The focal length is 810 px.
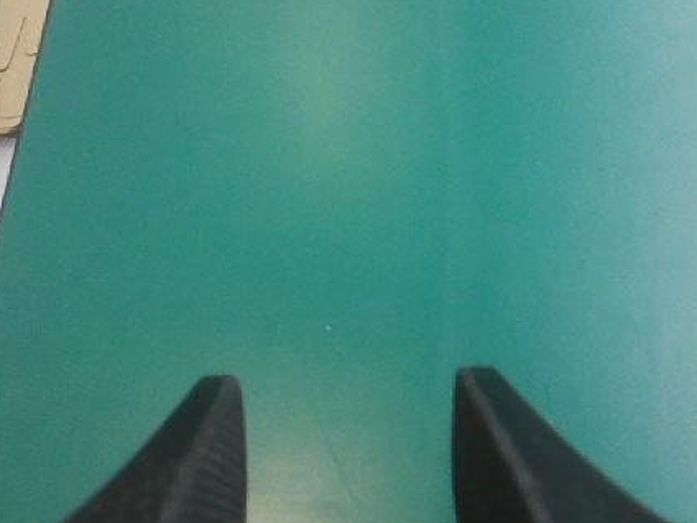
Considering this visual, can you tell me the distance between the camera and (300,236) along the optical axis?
302mm

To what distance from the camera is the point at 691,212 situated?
0.862ft

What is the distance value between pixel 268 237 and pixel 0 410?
126 millimetres

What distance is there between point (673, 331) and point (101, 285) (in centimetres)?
20.9

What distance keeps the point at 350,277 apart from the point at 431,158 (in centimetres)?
5.2

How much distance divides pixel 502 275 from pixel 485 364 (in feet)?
0.099

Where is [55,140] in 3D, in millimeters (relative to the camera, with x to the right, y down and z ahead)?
(-126, -52, 346)

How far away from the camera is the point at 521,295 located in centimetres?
27.3

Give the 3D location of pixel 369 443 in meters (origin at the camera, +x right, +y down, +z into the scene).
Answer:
(0.007, 0.061, 0.277)

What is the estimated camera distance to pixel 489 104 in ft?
0.957

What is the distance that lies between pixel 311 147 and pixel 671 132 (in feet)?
0.417

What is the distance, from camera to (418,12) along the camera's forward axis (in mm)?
309

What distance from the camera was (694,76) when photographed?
0.272 metres

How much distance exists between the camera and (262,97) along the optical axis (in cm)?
32.1

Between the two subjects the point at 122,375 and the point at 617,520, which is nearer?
the point at 617,520

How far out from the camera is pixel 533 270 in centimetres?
27.3

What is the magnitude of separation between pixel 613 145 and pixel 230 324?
0.150m

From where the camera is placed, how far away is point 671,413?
252mm

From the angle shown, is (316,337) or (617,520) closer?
(617,520)

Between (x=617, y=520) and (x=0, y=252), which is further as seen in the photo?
(x=0, y=252)

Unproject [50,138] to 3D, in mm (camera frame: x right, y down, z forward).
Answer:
(-128, -53, 347)
